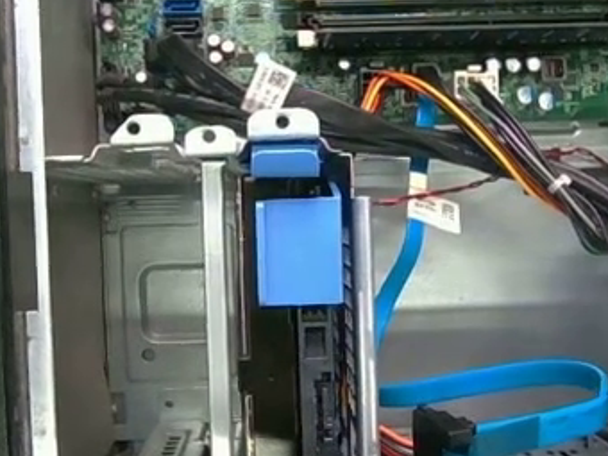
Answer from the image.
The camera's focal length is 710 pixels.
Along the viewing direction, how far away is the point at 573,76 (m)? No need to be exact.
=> Estimated at 0.32 m.
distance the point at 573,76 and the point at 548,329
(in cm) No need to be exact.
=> Estimated: 12 cm.
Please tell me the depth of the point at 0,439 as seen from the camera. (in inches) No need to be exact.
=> Approximately 6 in.
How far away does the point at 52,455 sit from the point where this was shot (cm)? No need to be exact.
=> Looks like 16 cm.
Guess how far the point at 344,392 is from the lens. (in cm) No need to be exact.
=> Roughly 19 cm from the viewpoint.
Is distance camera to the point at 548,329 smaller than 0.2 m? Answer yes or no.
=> No.
